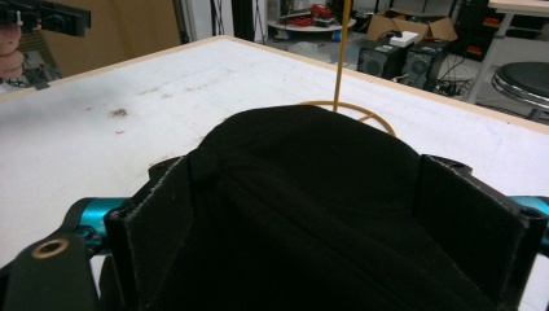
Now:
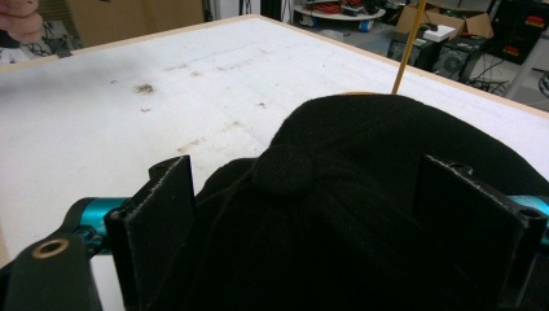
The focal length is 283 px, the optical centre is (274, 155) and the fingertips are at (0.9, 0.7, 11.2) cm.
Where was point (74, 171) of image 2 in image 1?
[55, 191]
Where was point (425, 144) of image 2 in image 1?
[325, 141]
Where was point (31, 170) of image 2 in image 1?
[16, 193]
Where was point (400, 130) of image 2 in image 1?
[304, 132]
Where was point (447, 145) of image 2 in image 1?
[342, 141]
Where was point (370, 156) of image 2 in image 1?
[279, 153]
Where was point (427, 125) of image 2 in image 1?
[326, 126]
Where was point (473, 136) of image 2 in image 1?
[365, 132]
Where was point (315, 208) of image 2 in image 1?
[222, 189]
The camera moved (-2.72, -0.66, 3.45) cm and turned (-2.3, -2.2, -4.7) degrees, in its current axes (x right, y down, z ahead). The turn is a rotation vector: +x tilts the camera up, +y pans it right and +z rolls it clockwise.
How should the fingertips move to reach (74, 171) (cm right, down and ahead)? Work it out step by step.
In image 1: (55, 191)
Lens distortion: small
With the camera's turn undone = (55, 191) rotated by (2.3, 2.2, 4.7) degrees = (71, 162)
Shift in y = 162 − 171 = -9 px, too small to triangulate
Estimated depth ≈ 24.8 cm
Right of the camera ≈ -17.7 cm
Down from the camera ≈ 1.5 cm
Offset = (right, down, depth) − fingertips = (-17.7, 1.5, 24.8) − (0.9, 0.7, 11.2) = (-18.6, 0.8, 13.6) cm
If I closed now, would that point be between the fingertips? no
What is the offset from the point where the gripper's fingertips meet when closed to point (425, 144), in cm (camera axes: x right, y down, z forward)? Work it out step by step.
In image 1: (325, 141)
Lens distortion: small
With the camera's turn undone = (325, 141) rotated by (2.3, 2.2, 4.7) degrees = (338, 134)
Shift in x = 338 − 425 = -87 px
Pixels from centre = 338 − 274 = 64 px
Depth = (focal length × move right − pixels from centre × move ahead) / shift = (283 × (-2.72) − 64 × 3.45) / (-87) = (-769.76 − 220.8) / (-87) = -990.56 / (-87) = 11.4 cm
Right of the camera = (x − centre x) × depth / focal length = (425 − 274) × 11.4 / 283 = 6.1 cm
Down from the camera = (y − centre y) × depth / focal length = (144 − 155) × 11.4 / 283 = -0.4 cm
Offset = (right, down, depth) − fingertips = (6.1, -0.4, 11.4) − (0.9, 0.7, 11.2) = (5.2, -1.1, 0.2) cm
If I closed now, would that point be between the fingertips? no
